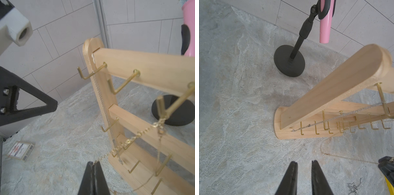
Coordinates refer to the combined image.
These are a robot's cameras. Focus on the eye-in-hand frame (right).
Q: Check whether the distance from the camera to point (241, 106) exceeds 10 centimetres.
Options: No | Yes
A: Yes
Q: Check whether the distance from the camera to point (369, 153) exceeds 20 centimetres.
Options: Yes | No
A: Yes
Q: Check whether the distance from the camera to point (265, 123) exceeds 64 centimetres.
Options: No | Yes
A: No
